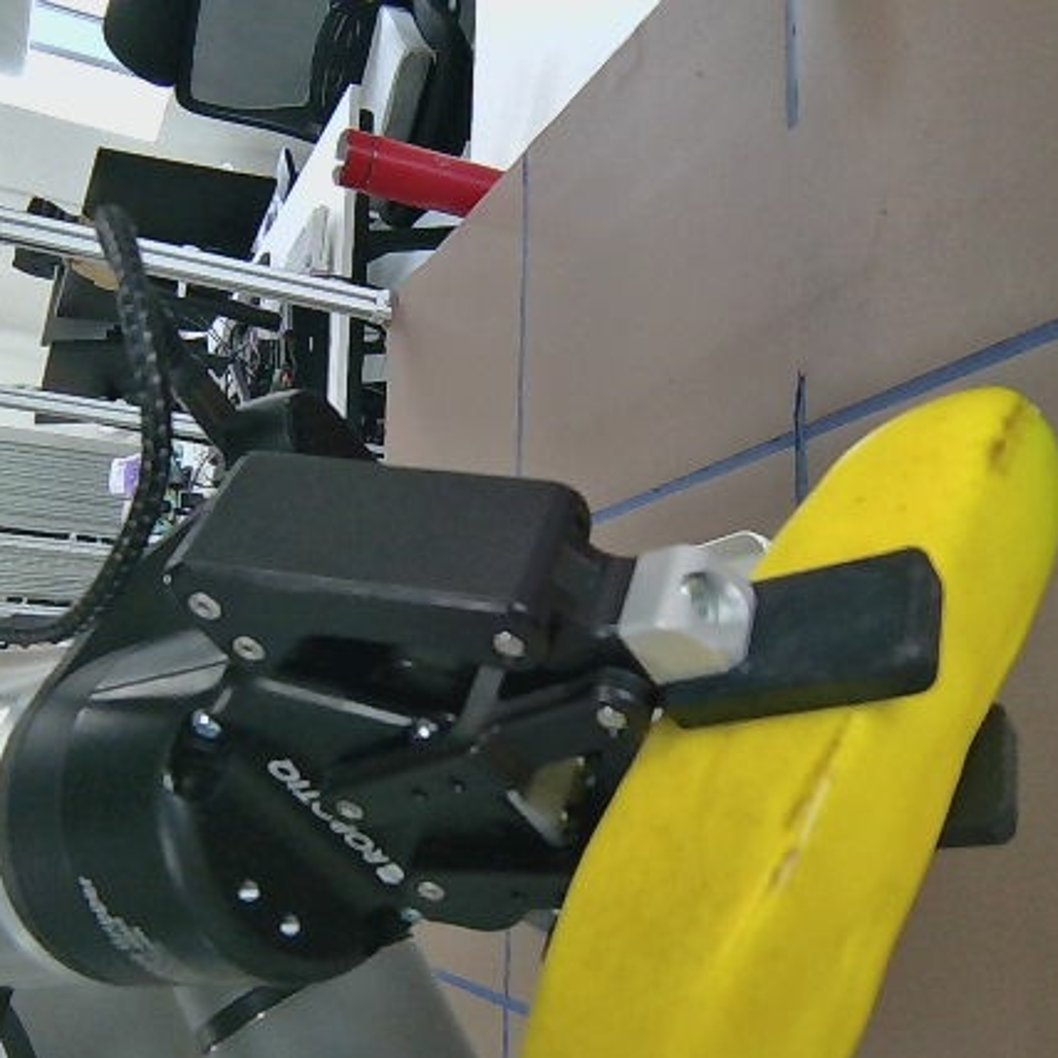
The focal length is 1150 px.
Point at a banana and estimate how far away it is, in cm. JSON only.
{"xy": [754, 868], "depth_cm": 15.6}
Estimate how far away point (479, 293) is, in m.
1.200
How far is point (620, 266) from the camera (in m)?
0.929
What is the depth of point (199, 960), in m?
0.236
